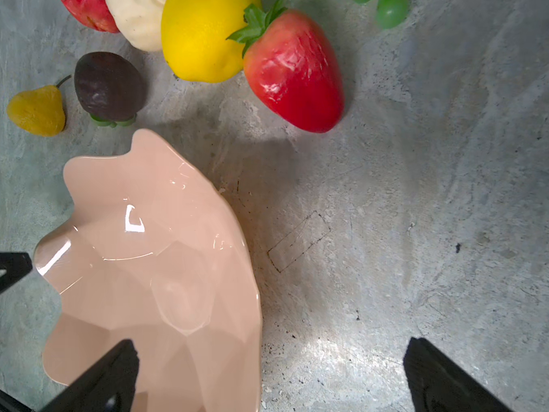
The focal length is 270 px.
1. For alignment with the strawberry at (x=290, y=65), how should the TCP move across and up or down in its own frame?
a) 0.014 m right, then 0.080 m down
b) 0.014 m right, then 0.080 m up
b) 0.014 m right, then 0.080 m up
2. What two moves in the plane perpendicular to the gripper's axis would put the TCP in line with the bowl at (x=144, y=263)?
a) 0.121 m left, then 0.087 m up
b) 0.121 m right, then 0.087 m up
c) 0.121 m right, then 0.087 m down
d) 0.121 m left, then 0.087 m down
d) 0.121 m left, then 0.087 m down
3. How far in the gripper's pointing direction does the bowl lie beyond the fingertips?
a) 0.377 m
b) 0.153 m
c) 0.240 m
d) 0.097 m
b) 0.153 m
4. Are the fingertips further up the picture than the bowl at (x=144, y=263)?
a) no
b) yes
a) no
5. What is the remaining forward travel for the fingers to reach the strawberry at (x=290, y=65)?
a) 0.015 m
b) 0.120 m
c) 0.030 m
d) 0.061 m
b) 0.120 m
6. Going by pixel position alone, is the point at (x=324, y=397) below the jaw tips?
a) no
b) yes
b) yes
